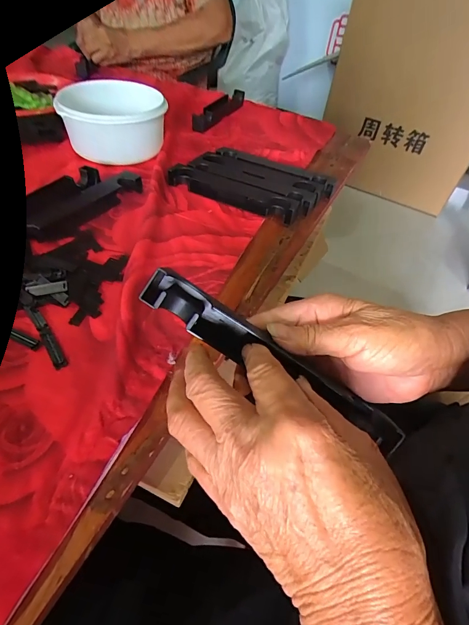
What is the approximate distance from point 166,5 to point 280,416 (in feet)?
3.563

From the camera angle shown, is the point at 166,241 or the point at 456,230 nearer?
the point at 166,241

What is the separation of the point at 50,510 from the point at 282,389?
182 millimetres

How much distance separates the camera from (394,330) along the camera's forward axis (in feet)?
0.714

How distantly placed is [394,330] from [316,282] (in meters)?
0.985

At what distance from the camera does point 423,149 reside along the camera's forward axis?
1.355 meters

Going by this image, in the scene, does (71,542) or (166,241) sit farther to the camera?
(166,241)

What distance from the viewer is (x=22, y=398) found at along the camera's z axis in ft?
0.924

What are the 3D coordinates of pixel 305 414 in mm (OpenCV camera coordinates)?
(32, 46, 157)

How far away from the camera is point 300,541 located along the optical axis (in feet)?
0.475

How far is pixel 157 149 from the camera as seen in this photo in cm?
55.5

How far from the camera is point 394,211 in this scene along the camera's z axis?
1409mm

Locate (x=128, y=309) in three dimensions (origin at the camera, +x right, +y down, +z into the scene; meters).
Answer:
(-0.102, -0.003, 0.336)

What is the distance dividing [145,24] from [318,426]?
1096mm

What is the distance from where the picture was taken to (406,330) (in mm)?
219

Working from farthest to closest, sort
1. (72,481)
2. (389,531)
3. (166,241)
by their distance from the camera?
1. (166,241)
2. (72,481)
3. (389,531)

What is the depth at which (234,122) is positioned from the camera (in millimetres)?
704

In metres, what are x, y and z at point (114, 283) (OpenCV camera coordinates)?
(-0.129, -0.031, 0.374)

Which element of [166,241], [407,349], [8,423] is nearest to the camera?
[407,349]

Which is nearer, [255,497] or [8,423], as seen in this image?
[255,497]

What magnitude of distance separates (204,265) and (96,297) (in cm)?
12.4

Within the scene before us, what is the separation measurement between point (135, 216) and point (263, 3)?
1.607 m

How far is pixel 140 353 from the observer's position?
31.8 cm
